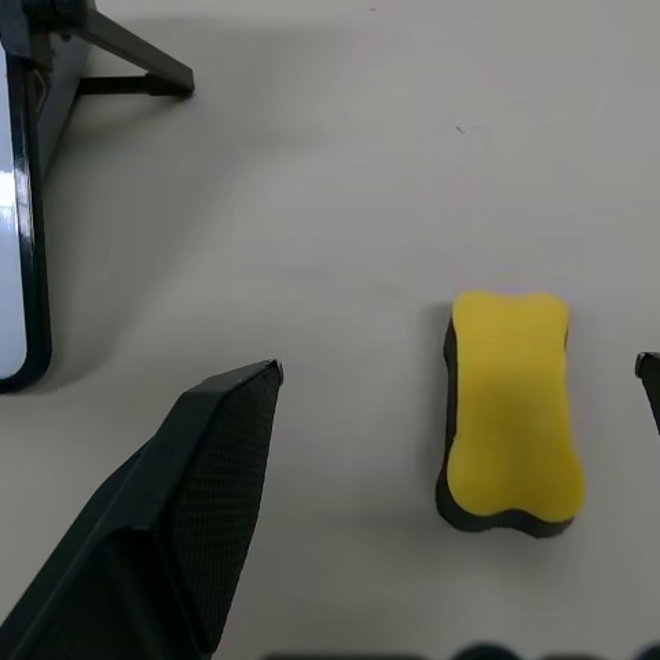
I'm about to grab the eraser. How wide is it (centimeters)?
~3.4 centimeters
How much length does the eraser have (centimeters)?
~6.9 centimeters
